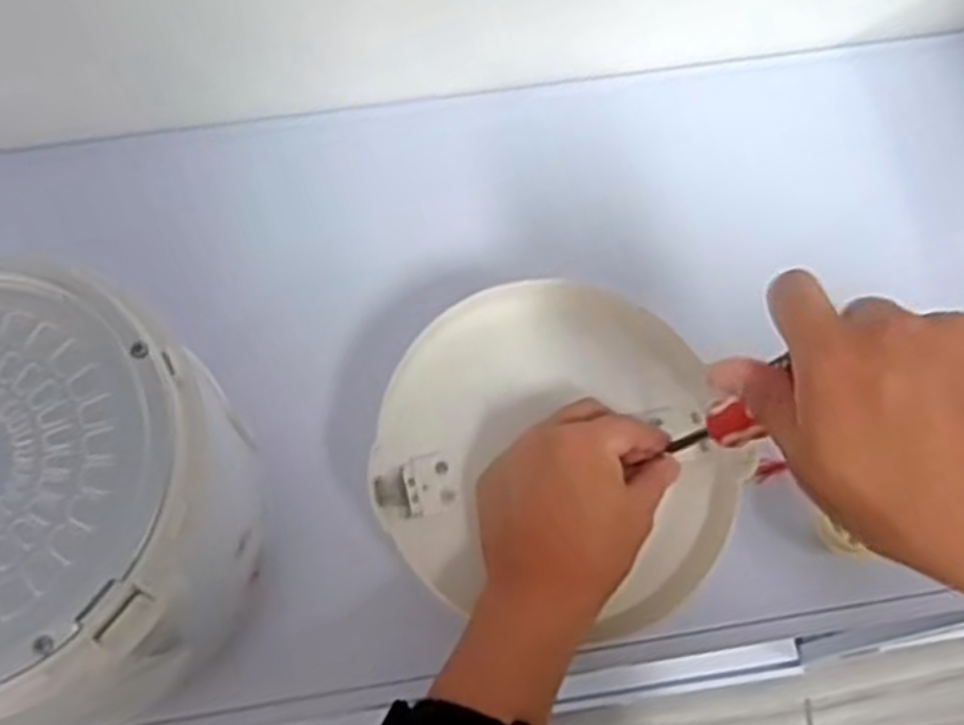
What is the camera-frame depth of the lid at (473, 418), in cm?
56.1
